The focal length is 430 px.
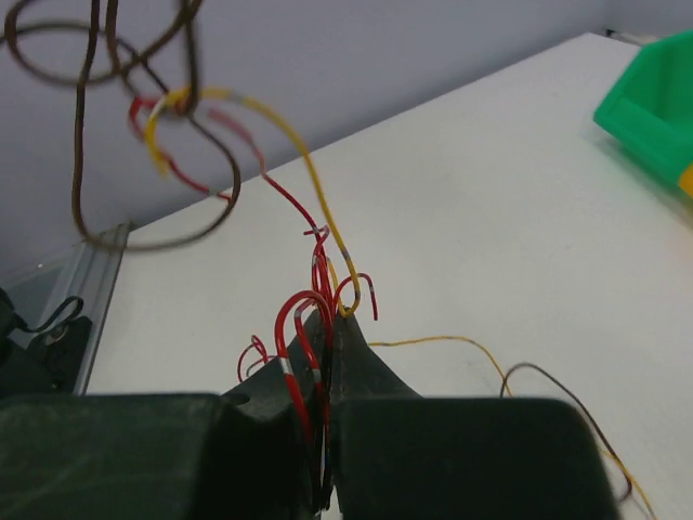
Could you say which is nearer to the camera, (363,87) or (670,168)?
(670,168)

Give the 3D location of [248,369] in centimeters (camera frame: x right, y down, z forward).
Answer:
(-8.1, 8.7, 34.8)

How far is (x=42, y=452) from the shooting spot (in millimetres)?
31

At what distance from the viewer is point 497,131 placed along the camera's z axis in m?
0.481

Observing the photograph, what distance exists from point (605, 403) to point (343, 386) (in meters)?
0.227

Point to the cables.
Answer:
[326,216]

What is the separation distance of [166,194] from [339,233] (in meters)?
0.311

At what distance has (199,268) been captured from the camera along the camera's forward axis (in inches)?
18.84

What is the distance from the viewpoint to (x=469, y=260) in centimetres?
35.6

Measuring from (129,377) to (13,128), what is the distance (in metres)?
0.364

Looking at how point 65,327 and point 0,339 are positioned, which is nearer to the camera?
point 0,339

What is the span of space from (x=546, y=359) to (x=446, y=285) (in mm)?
97

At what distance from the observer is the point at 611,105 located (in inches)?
14.91

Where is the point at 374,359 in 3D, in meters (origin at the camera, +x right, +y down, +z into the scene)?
(0.006, 0.022, 0.097)

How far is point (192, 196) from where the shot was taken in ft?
2.034

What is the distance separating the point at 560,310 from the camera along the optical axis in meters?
0.294

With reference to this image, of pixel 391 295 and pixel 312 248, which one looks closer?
pixel 391 295

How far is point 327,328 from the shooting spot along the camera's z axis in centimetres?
12.0
